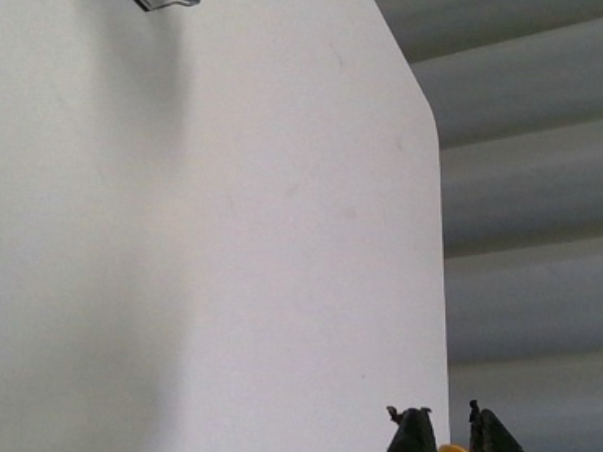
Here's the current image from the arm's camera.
Is it the case that pixel (561, 293) is closer to the camera than pixel (277, 443)? (yes/no)
no

How far is pixel (481, 20) from where the picture was taken?
0.853 m from the camera.

Depth to pixel (498, 54), please.
Looks like 0.789 m.

Camera-to-pixel (368, 386) range?
It's 0.337 m away.

